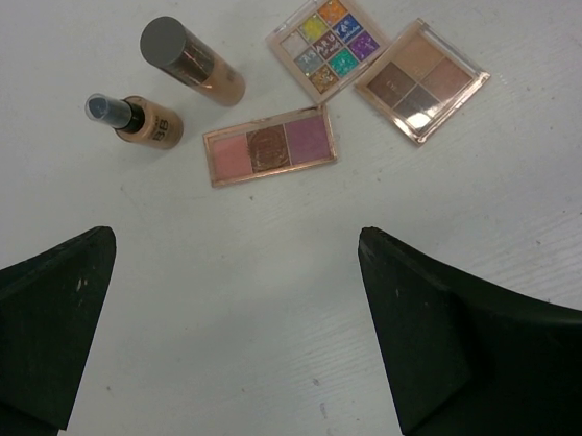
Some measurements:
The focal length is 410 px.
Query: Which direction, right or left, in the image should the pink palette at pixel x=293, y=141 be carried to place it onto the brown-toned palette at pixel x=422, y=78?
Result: Right
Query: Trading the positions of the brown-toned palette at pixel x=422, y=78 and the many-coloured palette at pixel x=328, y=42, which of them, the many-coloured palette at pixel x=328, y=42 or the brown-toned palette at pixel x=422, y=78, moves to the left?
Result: The brown-toned palette
